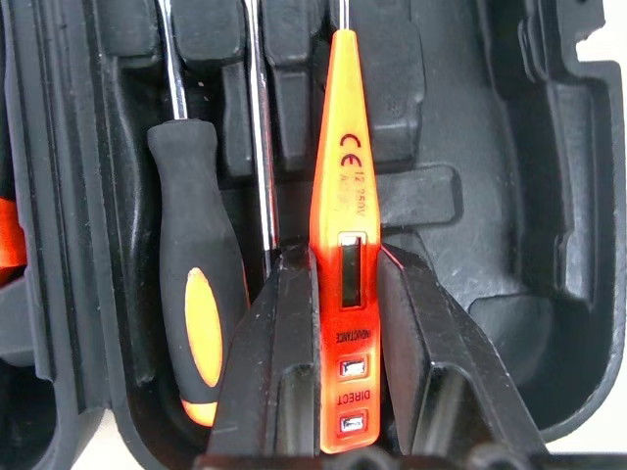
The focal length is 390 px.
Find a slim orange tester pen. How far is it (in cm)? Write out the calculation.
Pixel: (344, 246)
Edge pixels: (310, 226), (379, 226)
Size in pixels = 379 - 310 = 69 px
Physical size ≈ 1.7 cm
Distance from the camera = focal length × physical size / size in pixels = 390 × 1.7 / 69 = 9.6 cm
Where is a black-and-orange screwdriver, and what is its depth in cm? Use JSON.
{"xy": [196, 294], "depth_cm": 10.0}
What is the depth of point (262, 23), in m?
0.10
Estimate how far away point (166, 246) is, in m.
0.10
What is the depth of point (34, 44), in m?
0.09
